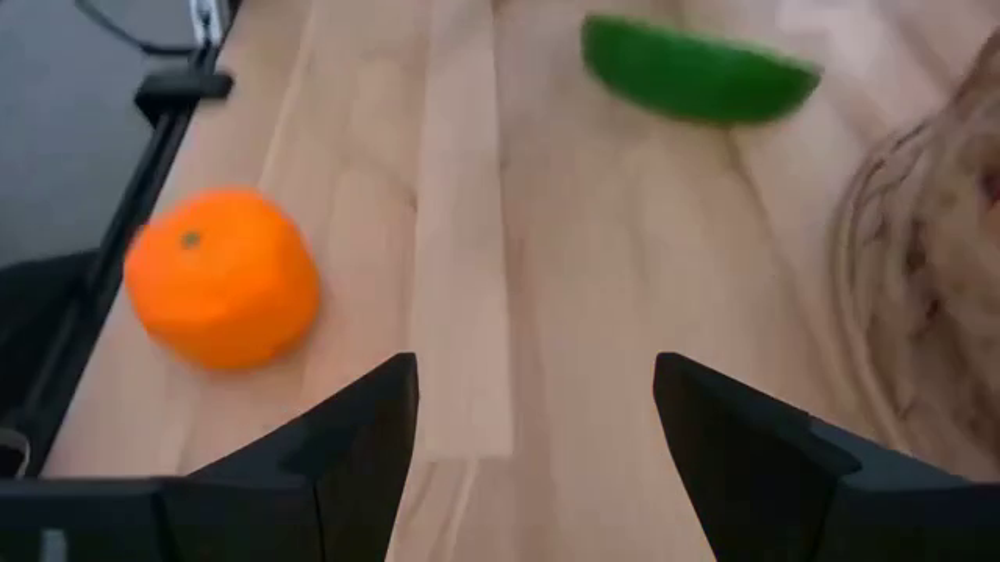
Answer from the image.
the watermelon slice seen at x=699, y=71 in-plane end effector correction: 9.7 cm to the right, 6.8 cm up
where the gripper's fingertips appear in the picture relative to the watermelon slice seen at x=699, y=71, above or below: below
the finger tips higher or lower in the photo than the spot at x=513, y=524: higher
